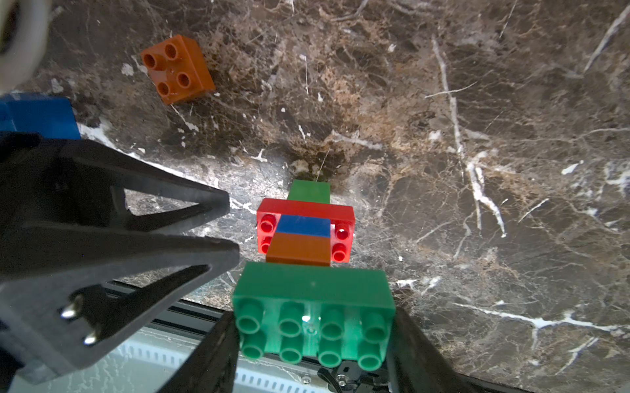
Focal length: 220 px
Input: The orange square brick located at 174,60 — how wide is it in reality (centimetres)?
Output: Looks like 3.7 cm.
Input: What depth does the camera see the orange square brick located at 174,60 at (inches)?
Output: 5.6 in.
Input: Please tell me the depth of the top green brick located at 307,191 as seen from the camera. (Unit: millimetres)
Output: It's 173 mm away.
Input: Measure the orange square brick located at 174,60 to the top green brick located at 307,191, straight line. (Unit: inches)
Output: The distance is about 4.7 in.
